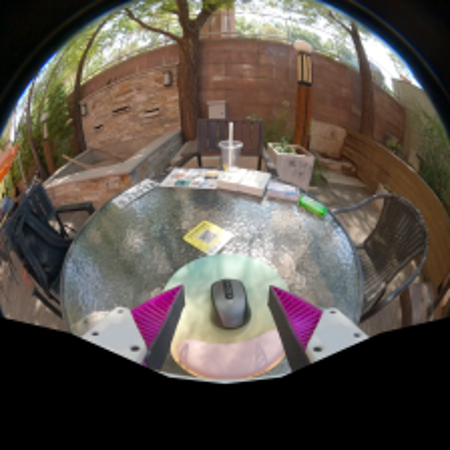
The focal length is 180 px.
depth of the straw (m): 0.62
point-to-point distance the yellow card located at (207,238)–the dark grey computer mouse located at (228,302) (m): 0.18
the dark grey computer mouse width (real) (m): 0.05
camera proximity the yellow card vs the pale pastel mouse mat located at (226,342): pale pastel mouse mat
